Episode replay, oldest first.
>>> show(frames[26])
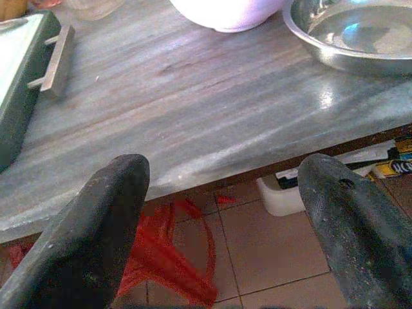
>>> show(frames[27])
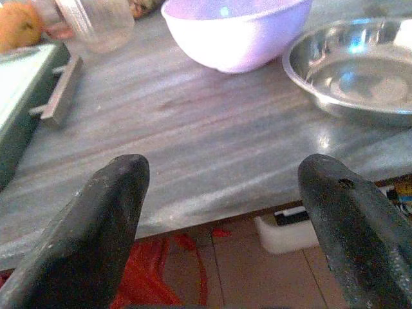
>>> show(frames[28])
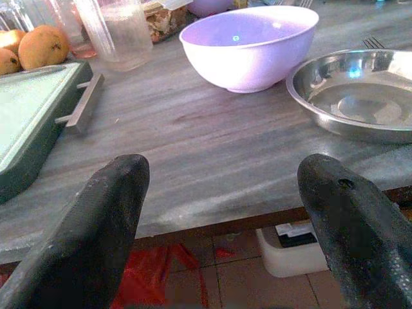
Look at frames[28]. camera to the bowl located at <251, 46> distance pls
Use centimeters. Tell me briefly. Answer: About 20.6 cm.
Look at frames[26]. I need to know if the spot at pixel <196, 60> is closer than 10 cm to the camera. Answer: No.
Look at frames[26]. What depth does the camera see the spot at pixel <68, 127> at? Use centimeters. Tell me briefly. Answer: Maybe 21.1 cm.
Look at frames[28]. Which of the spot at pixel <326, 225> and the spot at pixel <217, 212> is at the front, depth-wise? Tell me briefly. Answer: I'd say the spot at pixel <326, 225>.
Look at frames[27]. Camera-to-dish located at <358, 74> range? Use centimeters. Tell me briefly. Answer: Looks like 20.9 cm.
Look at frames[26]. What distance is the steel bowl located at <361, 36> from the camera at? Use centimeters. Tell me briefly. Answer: 19.8 cm, roughly.
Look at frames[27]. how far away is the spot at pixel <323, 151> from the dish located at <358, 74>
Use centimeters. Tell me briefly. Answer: Roughly 9.1 cm.
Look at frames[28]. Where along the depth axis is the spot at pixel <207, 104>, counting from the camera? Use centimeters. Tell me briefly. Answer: I'd estimate 26.9 cm.
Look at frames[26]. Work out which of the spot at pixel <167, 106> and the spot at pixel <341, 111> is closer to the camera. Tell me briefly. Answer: The spot at pixel <341, 111>.
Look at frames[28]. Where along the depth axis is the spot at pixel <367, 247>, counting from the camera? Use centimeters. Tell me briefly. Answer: It's 6.1 cm away.
